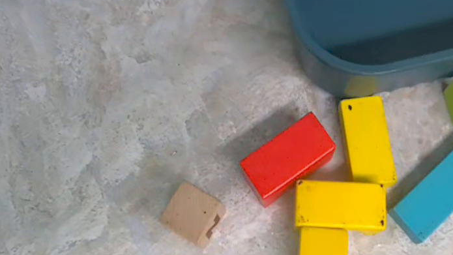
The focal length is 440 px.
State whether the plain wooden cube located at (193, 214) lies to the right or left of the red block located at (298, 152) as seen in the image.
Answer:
left
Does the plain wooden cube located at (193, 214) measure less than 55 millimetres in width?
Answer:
Yes.
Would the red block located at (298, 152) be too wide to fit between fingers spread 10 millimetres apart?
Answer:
Yes.
